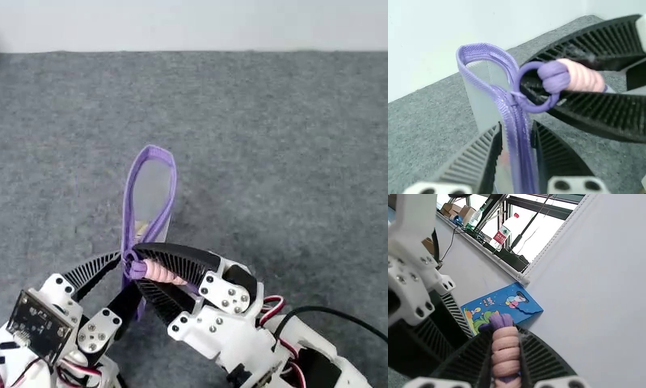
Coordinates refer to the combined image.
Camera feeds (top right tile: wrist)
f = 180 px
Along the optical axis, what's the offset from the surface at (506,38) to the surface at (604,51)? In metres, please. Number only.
-0.495
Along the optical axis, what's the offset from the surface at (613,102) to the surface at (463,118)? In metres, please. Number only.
0.318
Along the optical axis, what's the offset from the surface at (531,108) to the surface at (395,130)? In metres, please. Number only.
0.310
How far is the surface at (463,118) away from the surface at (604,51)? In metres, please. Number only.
0.357
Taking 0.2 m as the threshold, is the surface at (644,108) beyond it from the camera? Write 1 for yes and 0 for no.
0
